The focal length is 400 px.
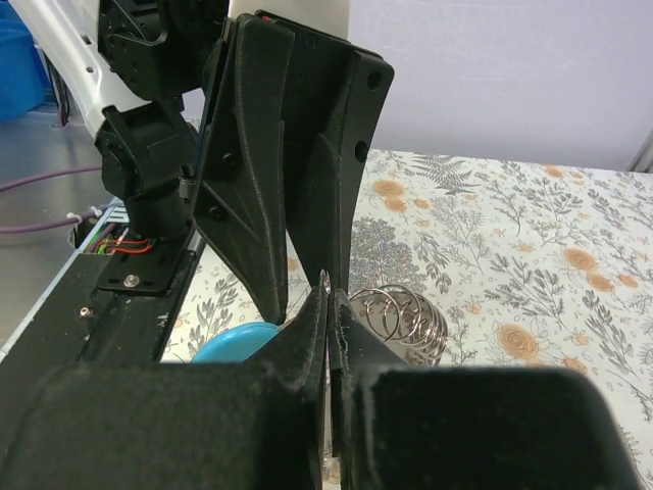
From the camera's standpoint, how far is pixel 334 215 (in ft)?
0.58

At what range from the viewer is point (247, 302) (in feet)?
1.32

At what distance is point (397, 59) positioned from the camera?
2.043 ft

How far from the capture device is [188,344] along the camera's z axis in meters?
0.36

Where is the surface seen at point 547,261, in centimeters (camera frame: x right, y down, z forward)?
(26.5, 1.5, 48.5)

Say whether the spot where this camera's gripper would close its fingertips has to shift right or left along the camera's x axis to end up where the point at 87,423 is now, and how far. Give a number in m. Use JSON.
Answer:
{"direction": "left", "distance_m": 0.019}

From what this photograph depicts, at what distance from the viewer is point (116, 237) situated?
45.9 cm

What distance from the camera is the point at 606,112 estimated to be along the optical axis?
26.15 inches

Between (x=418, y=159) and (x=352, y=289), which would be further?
(x=418, y=159)

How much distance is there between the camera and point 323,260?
182mm

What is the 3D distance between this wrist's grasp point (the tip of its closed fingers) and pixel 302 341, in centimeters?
5.6

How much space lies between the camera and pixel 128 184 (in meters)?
0.37

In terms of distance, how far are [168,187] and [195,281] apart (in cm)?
10.0

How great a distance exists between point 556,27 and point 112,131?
0.62 m

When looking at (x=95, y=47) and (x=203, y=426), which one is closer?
(x=203, y=426)

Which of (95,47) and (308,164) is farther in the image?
(95,47)

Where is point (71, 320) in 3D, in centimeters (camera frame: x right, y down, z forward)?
(-23.8, 6.5, 36.5)

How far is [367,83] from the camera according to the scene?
0.582ft

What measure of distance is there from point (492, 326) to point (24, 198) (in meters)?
0.57

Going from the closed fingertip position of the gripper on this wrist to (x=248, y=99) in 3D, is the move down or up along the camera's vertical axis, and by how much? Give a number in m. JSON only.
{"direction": "up", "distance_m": 0.076}

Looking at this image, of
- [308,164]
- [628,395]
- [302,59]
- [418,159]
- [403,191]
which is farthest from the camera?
[418,159]

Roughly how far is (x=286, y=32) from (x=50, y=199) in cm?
48.1

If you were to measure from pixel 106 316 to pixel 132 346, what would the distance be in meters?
0.04

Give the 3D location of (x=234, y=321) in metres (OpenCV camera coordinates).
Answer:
(-0.092, 0.069, 0.384)

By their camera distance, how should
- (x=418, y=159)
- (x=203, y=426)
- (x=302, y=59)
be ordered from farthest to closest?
(x=418, y=159) > (x=302, y=59) > (x=203, y=426)

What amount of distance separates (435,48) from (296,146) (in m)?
0.53

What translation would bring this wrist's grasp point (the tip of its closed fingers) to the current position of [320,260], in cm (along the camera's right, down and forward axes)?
(-0.4, -1.3, 3.5)
